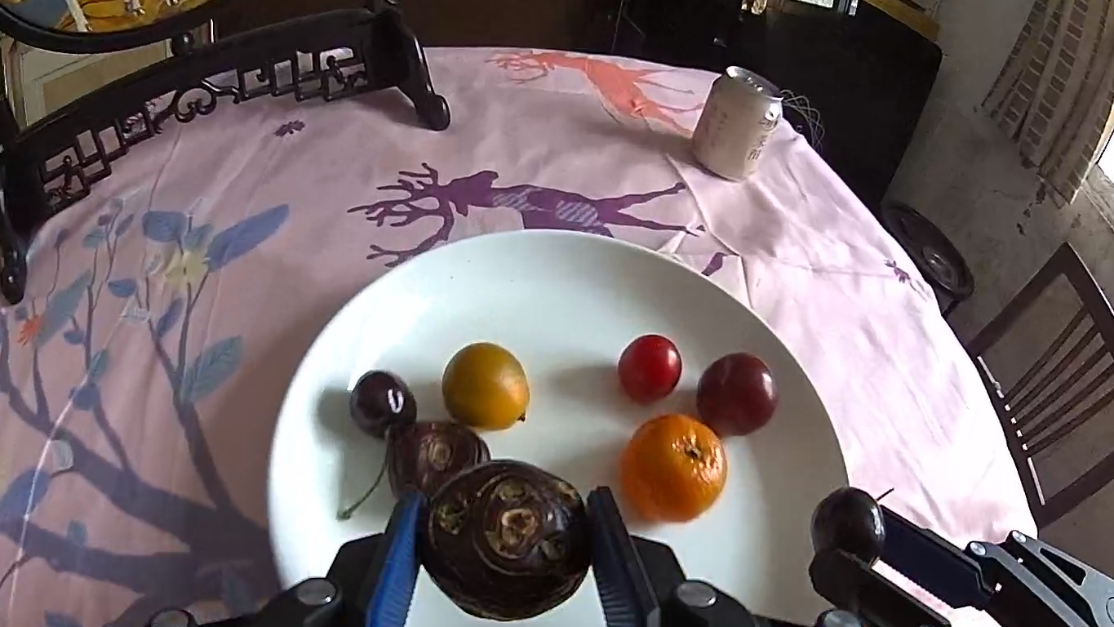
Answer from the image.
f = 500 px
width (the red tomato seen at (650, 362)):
3 centimetres
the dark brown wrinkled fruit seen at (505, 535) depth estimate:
11 centimetres
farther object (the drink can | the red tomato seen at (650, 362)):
the drink can
